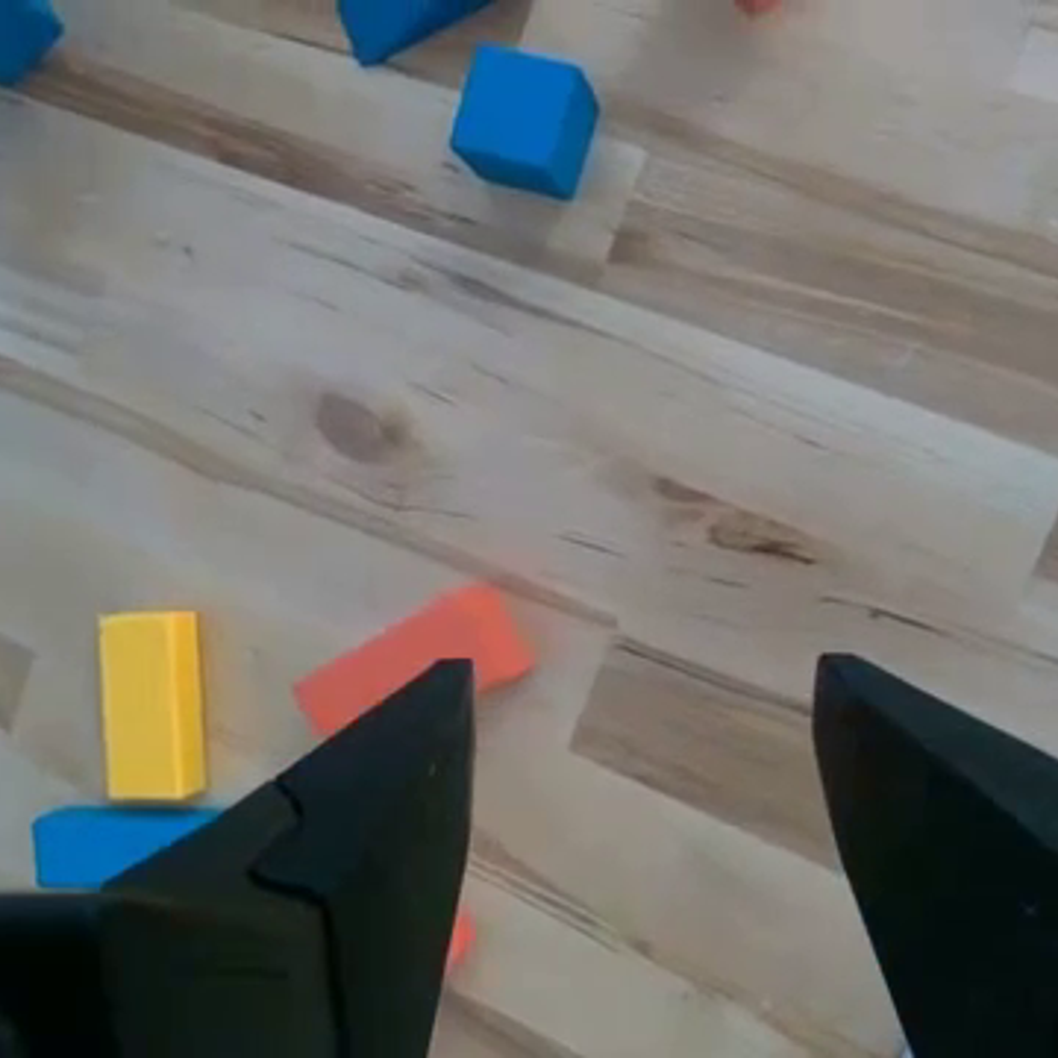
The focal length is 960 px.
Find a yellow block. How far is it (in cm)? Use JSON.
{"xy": [151, 642], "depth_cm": 30.7}
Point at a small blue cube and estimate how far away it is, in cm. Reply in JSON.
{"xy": [530, 104], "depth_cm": 25.7}
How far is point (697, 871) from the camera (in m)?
0.285
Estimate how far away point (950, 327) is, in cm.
26.5
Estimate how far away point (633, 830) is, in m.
0.289
